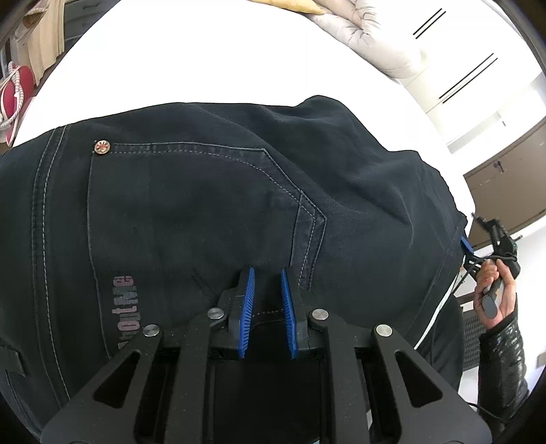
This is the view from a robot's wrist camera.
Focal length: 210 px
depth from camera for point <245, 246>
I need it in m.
0.127 metres
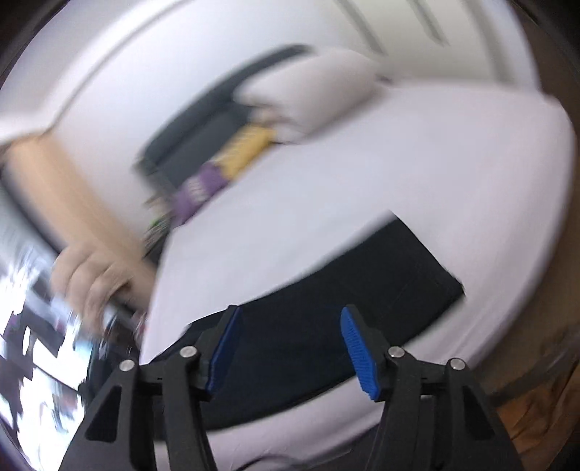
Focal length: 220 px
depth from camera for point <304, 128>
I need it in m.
0.913 metres
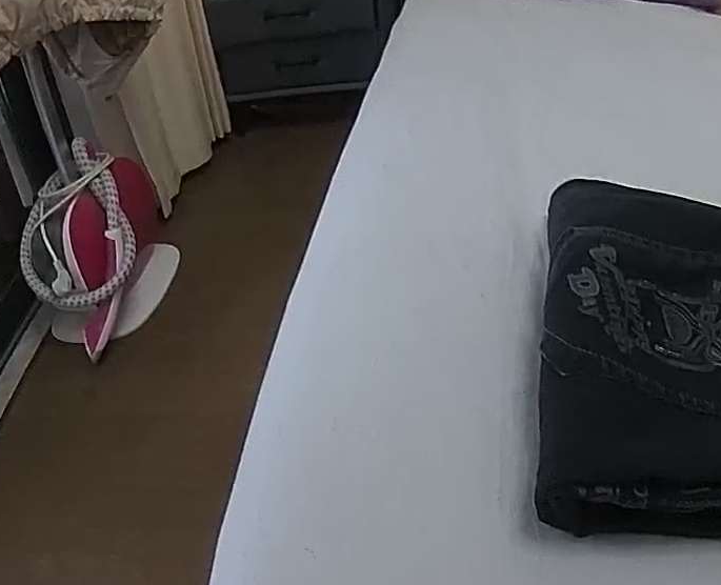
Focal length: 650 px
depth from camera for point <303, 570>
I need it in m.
0.245 metres
